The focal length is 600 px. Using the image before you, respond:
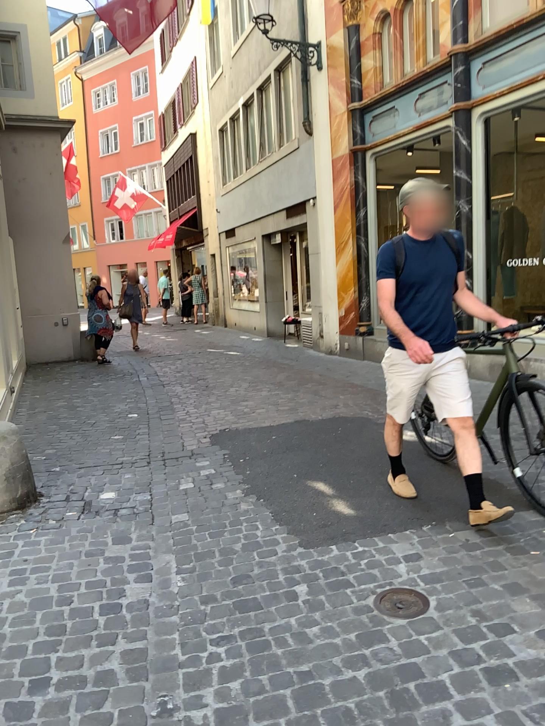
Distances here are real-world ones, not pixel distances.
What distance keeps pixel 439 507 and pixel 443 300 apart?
3.53 ft

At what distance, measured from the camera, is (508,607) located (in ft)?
7.33

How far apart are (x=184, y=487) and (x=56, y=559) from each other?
1036mm

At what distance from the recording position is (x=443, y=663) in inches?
76.9

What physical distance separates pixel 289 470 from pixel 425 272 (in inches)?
63.4

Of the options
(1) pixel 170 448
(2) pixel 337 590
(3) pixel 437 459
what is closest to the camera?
(2) pixel 337 590

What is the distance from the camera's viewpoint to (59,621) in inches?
92.2

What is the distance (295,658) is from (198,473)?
2.07 meters

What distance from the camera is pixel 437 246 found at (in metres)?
3.06

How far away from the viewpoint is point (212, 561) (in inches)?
108

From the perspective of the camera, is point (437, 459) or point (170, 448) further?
point (170, 448)

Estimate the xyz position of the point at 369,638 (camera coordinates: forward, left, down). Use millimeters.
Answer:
(2117, -334, 972)

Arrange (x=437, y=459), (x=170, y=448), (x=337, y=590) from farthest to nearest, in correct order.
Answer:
(x=170, y=448) → (x=437, y=459) → (x=337, y=590)

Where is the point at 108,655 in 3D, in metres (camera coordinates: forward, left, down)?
(2.14, 0.59, 1.04)

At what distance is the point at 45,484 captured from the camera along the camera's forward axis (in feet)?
12.7

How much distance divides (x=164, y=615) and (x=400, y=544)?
43.4 inches

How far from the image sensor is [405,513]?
3115 mm

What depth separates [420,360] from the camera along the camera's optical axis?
2764mm

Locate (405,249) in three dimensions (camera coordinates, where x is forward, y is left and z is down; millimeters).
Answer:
(3014, -660, -555)

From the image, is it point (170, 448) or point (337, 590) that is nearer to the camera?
point (337, 590)

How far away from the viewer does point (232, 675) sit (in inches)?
78.6

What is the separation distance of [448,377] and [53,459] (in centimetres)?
294
